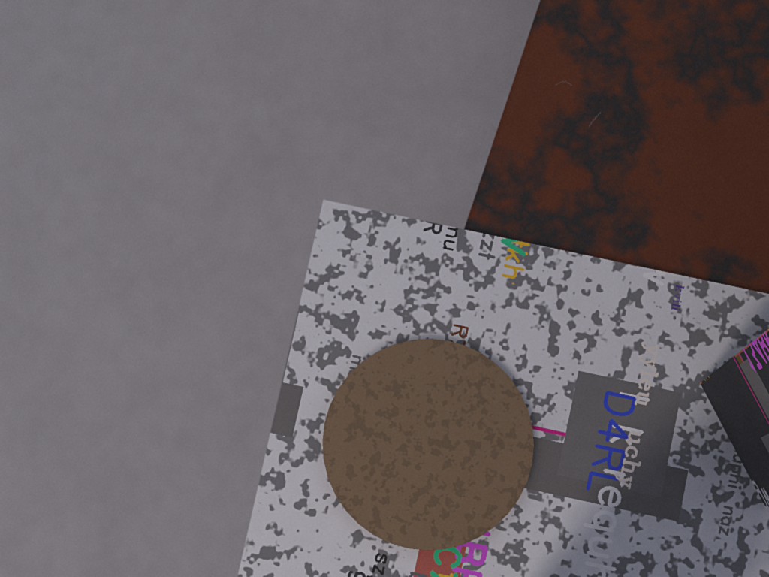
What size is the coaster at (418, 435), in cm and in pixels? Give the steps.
Real size ≈ 8.6 cm
Edges: (353, 370), (502, 518)
Size in the image = √((502 - 353)² + (518 - 370)²) = 210 px
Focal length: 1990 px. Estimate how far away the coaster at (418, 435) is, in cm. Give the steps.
Depth = focal length · real size / size in the image = 1990 · 8.6 / 210 = 81.5 cm
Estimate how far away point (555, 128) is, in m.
0.849
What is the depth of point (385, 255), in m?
0.839
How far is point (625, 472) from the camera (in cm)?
82.3
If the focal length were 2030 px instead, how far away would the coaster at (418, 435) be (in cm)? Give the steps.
Depth = focal length · real size / size in the image = 2030 · 8.6 / 210 = 83.1 cm
